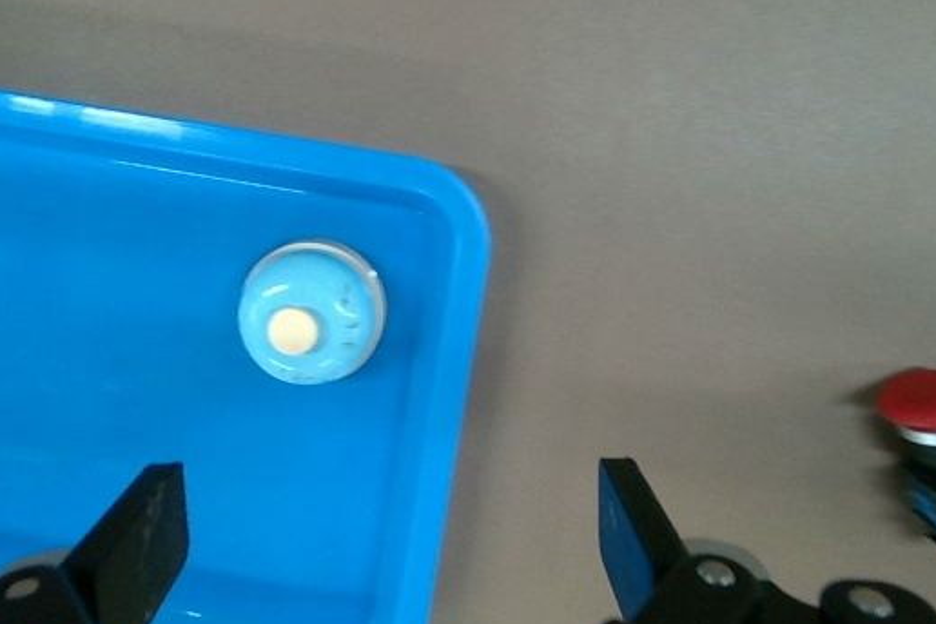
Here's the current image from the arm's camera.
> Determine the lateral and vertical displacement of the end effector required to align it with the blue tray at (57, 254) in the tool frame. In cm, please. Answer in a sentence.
Slide 16.7 centimetres left and 2.2 centimetres up.
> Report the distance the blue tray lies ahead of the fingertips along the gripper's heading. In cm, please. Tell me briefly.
17.1 centimetres from the fingertips.
